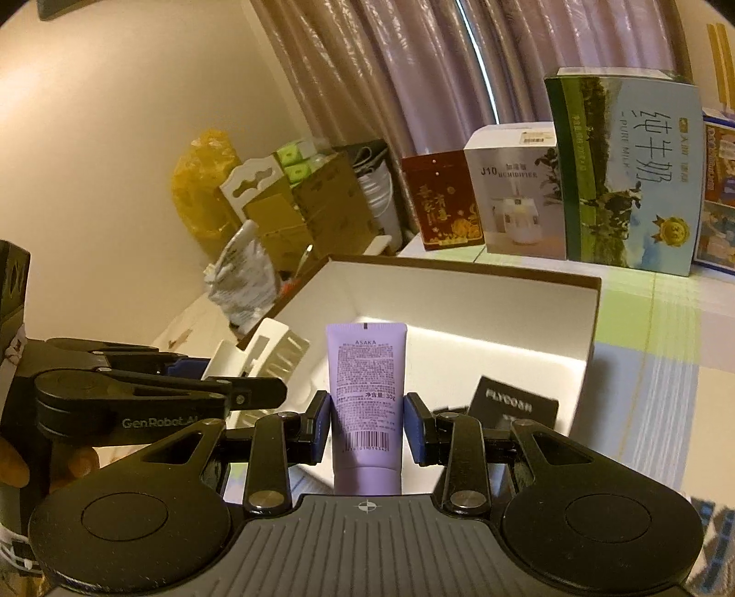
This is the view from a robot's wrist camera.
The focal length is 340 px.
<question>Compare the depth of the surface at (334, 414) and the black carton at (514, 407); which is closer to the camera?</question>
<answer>surface at (334, 414)</answer>
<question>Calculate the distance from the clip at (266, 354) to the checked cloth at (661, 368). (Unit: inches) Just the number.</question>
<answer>15.1</answer>
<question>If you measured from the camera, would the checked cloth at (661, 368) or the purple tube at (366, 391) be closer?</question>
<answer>purple tube</answer>
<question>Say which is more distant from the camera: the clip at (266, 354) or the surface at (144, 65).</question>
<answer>surface at (144, 65)</answer>
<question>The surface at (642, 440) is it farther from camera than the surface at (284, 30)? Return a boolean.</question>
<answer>false</answer>
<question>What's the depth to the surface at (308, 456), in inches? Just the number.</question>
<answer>3.8</answer>
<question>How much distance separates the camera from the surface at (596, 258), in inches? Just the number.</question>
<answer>15.9</answer>
